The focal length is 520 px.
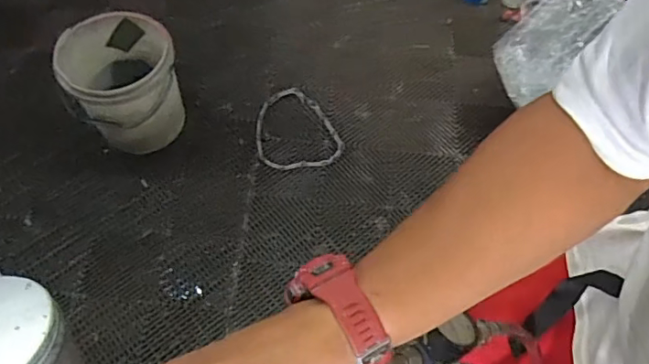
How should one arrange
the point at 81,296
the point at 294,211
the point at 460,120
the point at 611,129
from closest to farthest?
1. the point at 611,129
2. the point at 81,296
3. the point at 294,211
4. the point at 460,120

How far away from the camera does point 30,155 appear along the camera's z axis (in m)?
1.491

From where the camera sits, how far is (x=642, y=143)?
295mm

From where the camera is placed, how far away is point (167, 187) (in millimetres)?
1504

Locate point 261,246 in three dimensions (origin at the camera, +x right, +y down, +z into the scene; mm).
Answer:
(-176, 180, 1443)

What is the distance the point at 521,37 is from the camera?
4.664 feet

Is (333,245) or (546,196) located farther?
(333,245)

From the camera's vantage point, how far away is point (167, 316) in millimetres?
1322

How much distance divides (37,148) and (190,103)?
460mm

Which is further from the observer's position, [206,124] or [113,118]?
[206,124]

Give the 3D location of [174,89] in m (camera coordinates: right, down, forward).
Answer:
(-0.401, -0.248, 1.382)

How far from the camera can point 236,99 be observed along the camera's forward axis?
164.8cm

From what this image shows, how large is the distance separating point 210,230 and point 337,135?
1.587 feet

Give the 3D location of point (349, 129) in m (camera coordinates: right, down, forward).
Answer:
(0.077, -0.165, 1.634)

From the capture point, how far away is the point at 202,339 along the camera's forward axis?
131.6 cm

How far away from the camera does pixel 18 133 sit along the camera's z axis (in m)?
1.495

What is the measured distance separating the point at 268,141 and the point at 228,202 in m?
0.240

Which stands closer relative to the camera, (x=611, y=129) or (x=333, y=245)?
(x=611, y=129)

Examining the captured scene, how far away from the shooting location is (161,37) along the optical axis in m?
1.454

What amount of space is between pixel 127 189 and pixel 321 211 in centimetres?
56.9

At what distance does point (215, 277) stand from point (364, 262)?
1.122m

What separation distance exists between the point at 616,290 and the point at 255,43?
1.493 m

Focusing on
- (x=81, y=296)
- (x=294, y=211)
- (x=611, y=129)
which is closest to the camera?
(x=611, y=129)
